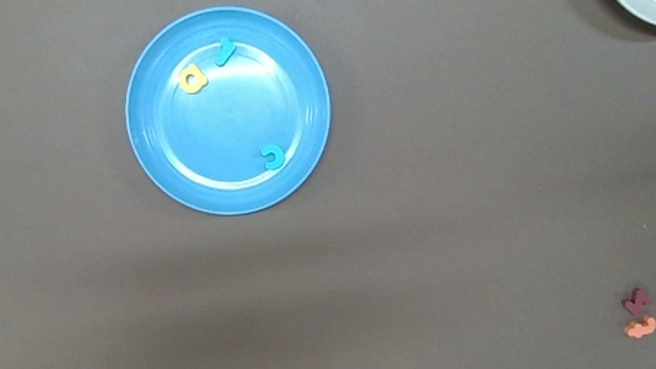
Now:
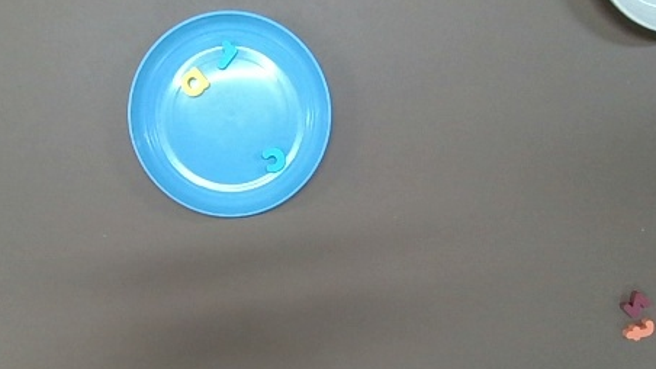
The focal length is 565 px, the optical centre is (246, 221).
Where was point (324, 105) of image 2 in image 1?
[323, 102]
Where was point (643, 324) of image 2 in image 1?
[645, 322]
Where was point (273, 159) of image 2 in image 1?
[272, 156]
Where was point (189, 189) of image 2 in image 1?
[188, 187]
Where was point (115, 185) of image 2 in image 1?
[113, 183]
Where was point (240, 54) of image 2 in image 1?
[238, 50]
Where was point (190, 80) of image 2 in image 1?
[188, 77]
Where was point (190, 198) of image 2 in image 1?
[189, 196]
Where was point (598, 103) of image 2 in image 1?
[600, 99]
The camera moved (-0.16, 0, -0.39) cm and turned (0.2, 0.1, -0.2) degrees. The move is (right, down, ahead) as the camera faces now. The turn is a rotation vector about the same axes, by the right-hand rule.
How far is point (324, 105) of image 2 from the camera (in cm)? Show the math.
Match in image 1: (323, 102)
Lens distortion: small
Without the rotation = (323, 102) rotated by (-0.2, -0.1, 0.2) degrees = (322, 104)
Parallax in x = 322 - 324 = -2 px, too small to triangulate
Depth: about 54.7 cm
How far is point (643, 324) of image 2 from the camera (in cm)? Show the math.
Match in image 1: (645, 322)
Lens distortion: small
Without the rotation = (645, 322) rotated by (-0.2, -0.1, 0.2) degrees = (643, 325)
Parallax in y = 325 - 324 = 1 px, too small to triangulate
Depth: about 60.7 cm
